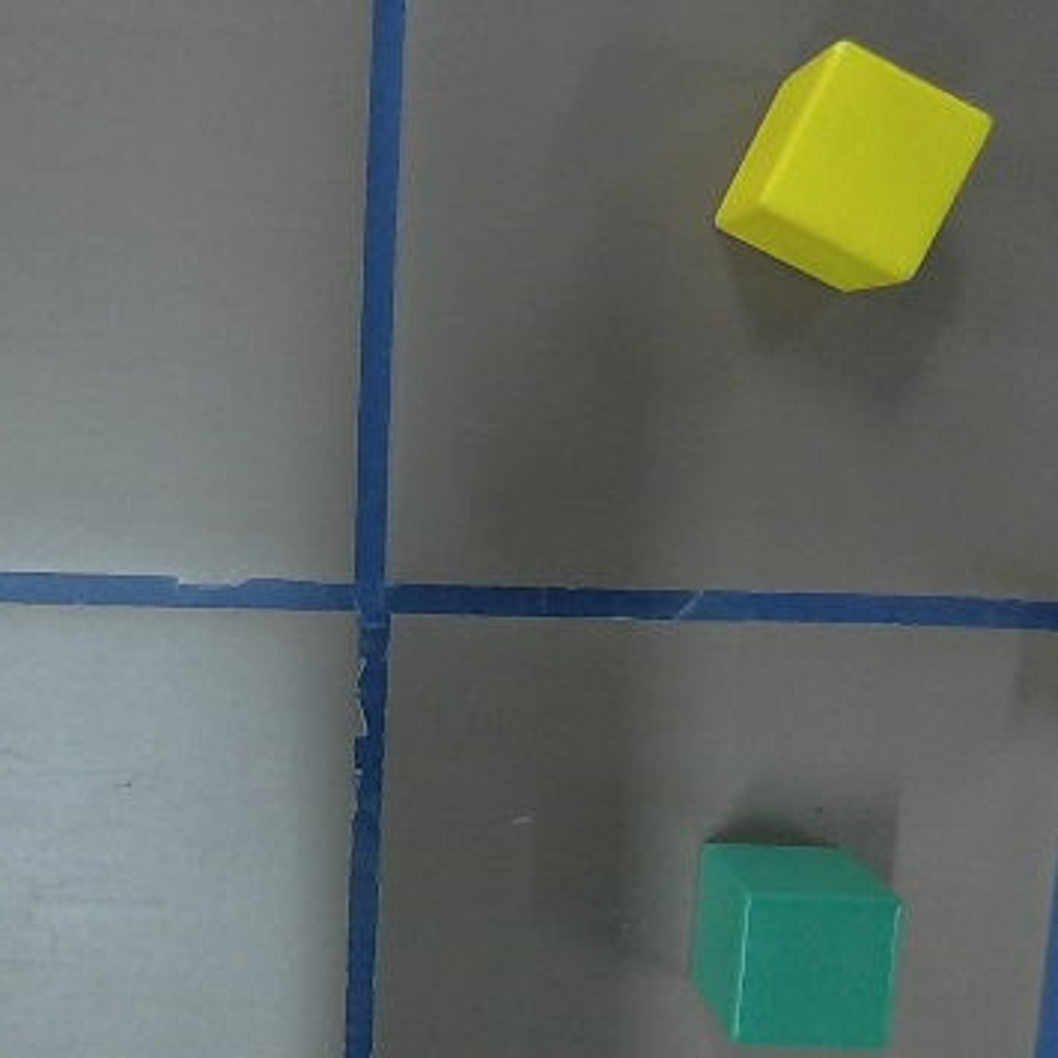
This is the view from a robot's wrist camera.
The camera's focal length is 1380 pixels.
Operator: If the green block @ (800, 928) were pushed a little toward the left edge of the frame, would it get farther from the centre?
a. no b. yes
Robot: a
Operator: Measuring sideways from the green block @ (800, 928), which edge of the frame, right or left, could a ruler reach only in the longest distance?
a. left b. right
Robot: a
